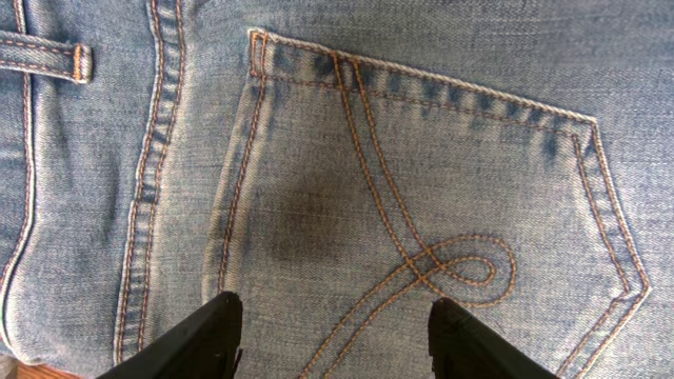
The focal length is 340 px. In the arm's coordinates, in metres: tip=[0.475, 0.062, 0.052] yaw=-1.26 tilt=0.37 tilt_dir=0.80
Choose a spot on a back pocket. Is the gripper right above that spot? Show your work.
Back pocket: at (422, 200)
Going straight down, the gripper lands at: (343, 288)
Gap right in the image: about 0.024 m
Gap up in the image: about 0.029 m
Image right, in the arm's axes = (cos(yaw), sin(yaw)) = (cos(-1.26), sin(-1.26)) = (0.306, -0.952)
Image up, in the arm's axes = (-sin(yaw), cos(yaw)) = (0.952, 0.306)
Move = gap right * image right + gap up * image up = 0.024 * (0.306, -0.952) + 0.029 * (0.952, 0.306) = (0.035, -0.014) m
Goal = tip + move = (0.475, 0.062) + (0.035, -0.014) = (0.510, 0.048) m
Distance to move = sqrt(0.035^2 + (-0.014)^2) = 0.038 m
Lined up (within 0.02 m)? 0.038 >= 0.02, so no
